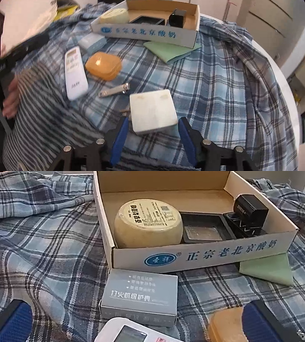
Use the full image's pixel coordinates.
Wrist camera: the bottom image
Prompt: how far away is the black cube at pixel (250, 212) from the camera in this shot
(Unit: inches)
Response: Approximately 11.9 inches.

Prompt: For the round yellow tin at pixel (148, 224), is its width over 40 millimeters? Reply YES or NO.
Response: YES

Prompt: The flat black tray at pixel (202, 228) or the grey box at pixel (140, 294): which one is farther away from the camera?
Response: Probably the flat black tray.

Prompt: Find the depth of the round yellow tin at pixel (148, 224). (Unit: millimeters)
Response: Close to 247 millimeters.

